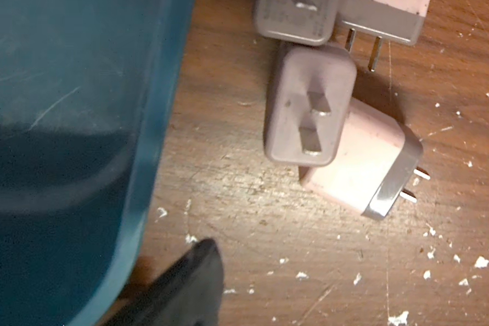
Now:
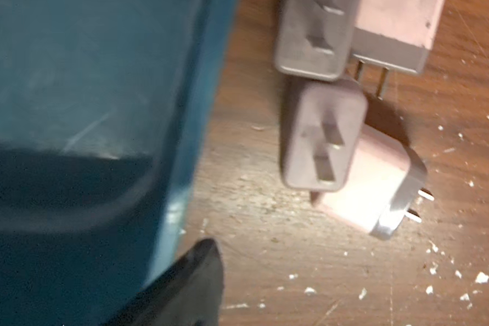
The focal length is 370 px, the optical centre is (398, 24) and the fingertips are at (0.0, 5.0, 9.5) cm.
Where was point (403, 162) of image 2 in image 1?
[397, 139]
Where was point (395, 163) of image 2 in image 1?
[389, 139]
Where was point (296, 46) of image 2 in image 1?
[278, 6]
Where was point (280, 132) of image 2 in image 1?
[266, 106]
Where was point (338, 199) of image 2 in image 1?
[329, 177]
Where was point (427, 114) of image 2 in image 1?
[422, 91]
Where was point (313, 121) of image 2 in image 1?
[298, 89]
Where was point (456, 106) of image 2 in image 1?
[453, 82]
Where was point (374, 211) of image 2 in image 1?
[367, 191]
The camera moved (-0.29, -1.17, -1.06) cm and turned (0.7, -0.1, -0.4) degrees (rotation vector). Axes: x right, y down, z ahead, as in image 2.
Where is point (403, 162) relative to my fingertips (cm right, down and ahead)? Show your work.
Match in image 1: (397, 139)
Lens distortion: small, but non-square pixels can throw off triangulation
Estimated depth: about 17.7 cm
Right of the camera: about 0.2 cm
Down from the camera: about 6.2 cm
Offset = (right, down, depth) - fingertips = (0.2, 6.2, 17.7) - (0.0, 5.0, 9.5) = (0.2, 1.2, 8.2) cm
Between the fingers? no
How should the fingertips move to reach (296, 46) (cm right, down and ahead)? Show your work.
Match in image 1: (278, 6)
Lens distortion: small
Without the rotation = (278, 6) rotated by (-0.7, 0.1, 0.4) degrees = (279, 10)
Disparity in y = 10 - 46 = -36 px
Pixels from centre = 10 - 24 = -14 px
Depth = (focal length * move down - pixels from centre * move ahead) / disparity = (370 * (-1.17) - (-14) * (-1.06)) / (-36) = (-432.9 - 14.84) / (-36) = -447.74 / (-36) = 12.4 cm
Right of the camera = (x - centre x) * depth / focal length = (296 - 398) * 12.4 / 370 = -3.4 cm
Down from the camera = (y - centre y) * depth / focal length = (46 - 24) * 12.4 / 370 = 0.7 cm
Offset = (right, down, depth) - fingertips = (-3.4, 0.7, 12.4) - (0.0, 5.0, 9.5) = (-3.4, -4.3, 2.9) cm
Between the fingers? no
